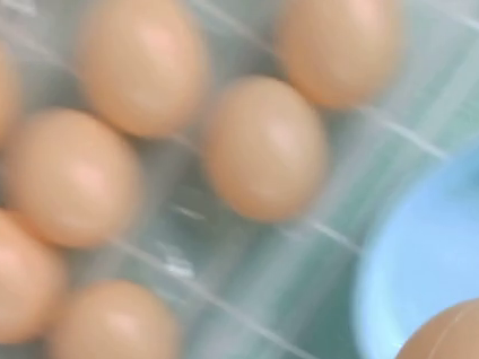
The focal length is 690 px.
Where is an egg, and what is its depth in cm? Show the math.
Location: (264, 140)
Endpoints: (247, 217), (284, 82)
Size in pixels = √((284 - 247)² + (217 - 82)²) = 140 px
Actual size ≈ 4.9 cm
Distance from the camera = focal length × actual size / size in pixels = 690 × 4.9 / 140 = 24.2 cm
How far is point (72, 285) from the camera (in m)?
0.260
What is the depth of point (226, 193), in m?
0.247
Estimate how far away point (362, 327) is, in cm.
26.7
